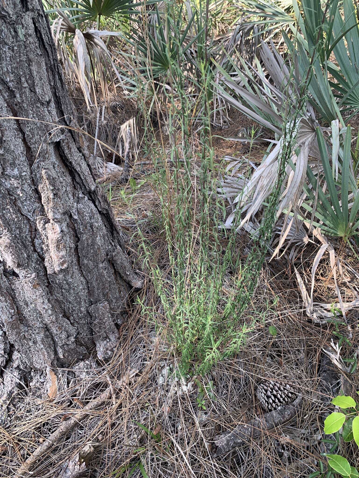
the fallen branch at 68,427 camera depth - 33.9 inches
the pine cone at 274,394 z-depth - 35.4 inches
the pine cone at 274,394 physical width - 2.6 inches
